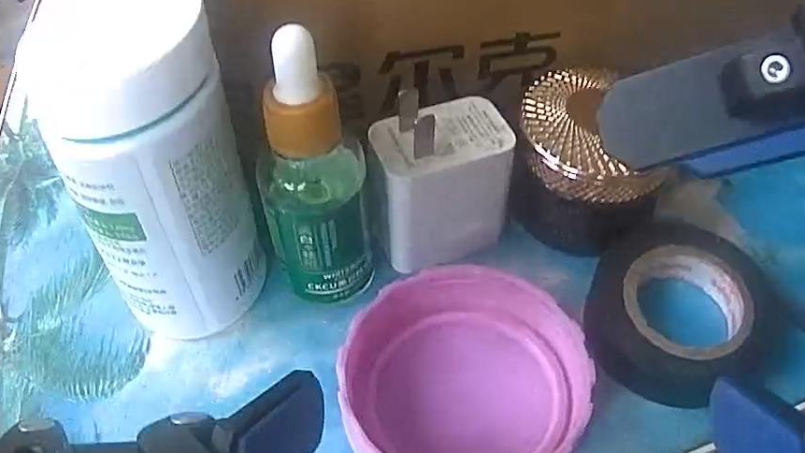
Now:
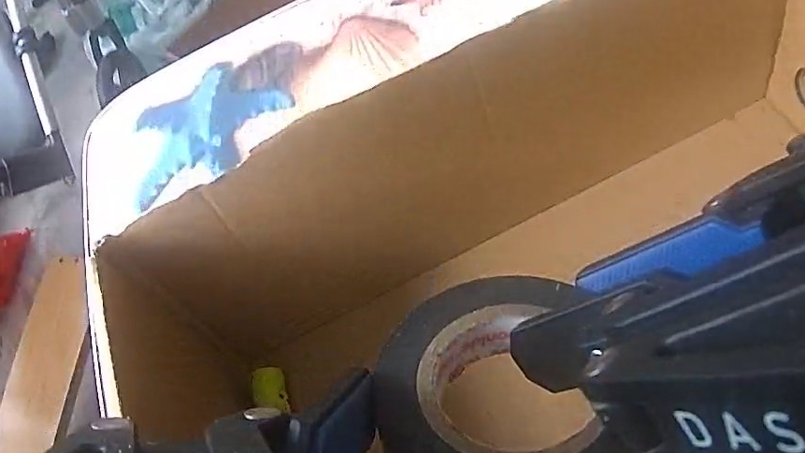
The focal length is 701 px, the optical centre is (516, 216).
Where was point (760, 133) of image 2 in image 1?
out of view
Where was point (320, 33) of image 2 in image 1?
out of view
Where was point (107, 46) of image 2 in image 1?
out of view
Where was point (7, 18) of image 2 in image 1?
out of view
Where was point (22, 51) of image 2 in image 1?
out of view
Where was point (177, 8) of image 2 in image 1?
out of view
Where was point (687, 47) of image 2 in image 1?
out of view
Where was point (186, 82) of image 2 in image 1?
out of view
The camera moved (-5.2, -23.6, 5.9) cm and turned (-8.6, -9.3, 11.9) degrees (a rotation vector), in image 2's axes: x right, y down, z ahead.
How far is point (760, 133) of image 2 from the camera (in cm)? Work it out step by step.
In image 1: out of view, so can't triangulate
Depth by eye ≈ 34.0 cm
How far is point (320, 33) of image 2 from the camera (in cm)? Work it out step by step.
In image 1: out of view, so can't triangulate
Depth by eye ≈ 43.7 cm
